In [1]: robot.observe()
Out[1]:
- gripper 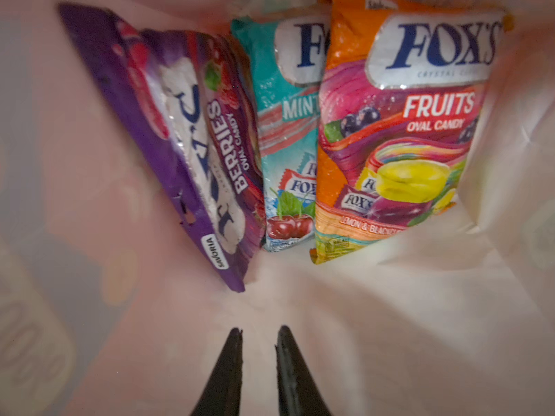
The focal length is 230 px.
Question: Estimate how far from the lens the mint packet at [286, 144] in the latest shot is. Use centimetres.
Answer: 13.0

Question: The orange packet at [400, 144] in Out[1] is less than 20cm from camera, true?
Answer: Yes.

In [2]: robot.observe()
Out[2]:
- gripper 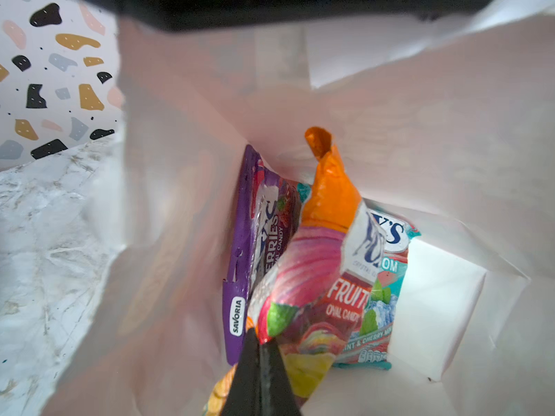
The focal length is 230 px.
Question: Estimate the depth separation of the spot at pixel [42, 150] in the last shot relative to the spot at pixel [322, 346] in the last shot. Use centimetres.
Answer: 34.8

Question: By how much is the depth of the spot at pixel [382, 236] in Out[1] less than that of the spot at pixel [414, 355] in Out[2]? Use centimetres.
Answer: 9.1

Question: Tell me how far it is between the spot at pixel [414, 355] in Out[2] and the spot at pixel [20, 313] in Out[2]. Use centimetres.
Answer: 41.8

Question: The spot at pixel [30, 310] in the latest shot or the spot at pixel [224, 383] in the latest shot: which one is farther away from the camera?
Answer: spot at pixel [30, 310] in the latest shot

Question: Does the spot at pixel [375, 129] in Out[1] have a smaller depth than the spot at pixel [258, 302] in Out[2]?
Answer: No.

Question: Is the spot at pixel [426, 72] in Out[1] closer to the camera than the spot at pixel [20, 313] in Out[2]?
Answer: Yes.

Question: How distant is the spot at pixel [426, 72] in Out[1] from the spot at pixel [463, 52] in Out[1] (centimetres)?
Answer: 1.7

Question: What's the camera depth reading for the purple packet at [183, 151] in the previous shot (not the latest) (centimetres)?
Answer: 9.0

